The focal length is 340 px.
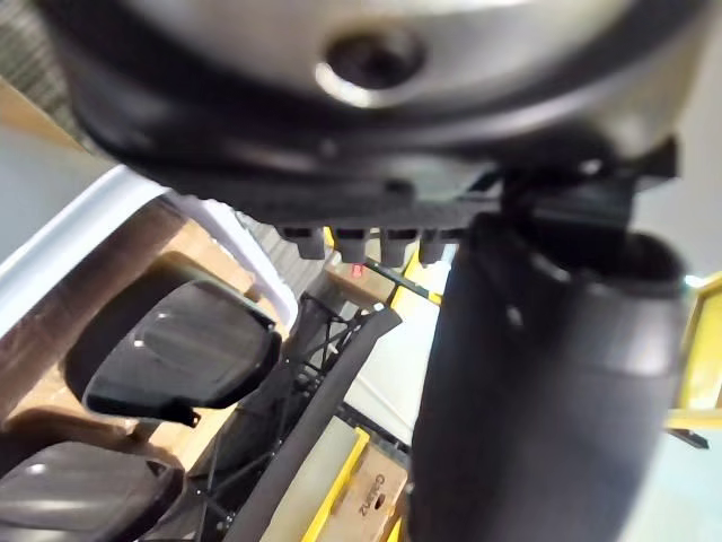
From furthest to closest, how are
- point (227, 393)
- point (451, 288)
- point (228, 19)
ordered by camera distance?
point (227, 393)
point (451, 288)
point (228, 19)

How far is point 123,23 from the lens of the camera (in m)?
0.04

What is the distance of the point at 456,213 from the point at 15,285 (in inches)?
12.52

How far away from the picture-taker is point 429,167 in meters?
0.05

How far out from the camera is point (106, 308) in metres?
0.27

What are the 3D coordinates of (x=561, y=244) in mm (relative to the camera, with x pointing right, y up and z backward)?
(28, 7, -51)

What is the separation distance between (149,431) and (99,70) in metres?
0.46

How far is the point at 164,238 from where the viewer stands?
12.26 inches

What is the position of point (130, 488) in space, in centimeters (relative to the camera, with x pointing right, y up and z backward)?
(-28.9, -23.4, -39.4)

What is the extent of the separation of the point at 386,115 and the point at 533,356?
1.59 inches

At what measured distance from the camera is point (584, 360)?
0.05 m

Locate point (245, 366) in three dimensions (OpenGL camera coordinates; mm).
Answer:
(-192, -113, -495)

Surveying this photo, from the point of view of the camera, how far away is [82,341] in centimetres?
26.5

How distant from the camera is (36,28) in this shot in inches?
21.16

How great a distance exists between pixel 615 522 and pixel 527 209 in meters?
0.05

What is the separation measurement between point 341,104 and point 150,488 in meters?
0.56

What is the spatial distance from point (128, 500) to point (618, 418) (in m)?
0.54

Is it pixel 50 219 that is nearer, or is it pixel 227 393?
pixel 50 219

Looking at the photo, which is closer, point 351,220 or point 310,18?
point 310,18

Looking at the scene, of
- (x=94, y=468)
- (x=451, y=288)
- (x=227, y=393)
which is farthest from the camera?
(x=227, y=393)

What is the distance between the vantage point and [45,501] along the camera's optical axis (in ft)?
0.95

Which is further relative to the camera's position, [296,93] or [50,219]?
[50,219]

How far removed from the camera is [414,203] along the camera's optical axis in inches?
2.43
